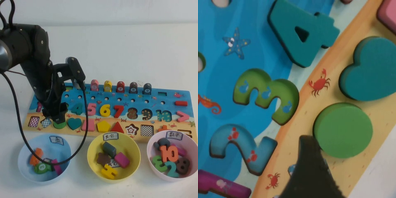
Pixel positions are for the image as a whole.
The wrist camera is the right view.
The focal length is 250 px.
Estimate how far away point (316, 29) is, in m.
0.140
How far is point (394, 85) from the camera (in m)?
0.150
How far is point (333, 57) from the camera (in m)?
0.151
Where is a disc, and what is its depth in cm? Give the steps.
Pixel: (342, 129)
Edges: (330, 106), (357, 154)
Span in pixels = √((357 − 330)² + (154 − 106)²) = 55 px
Real span ≈ 3.6 cm
Depth = focal length × real span ÷ span in pixels = 250 × 3.6 ÷ 55 = 16.4 cm
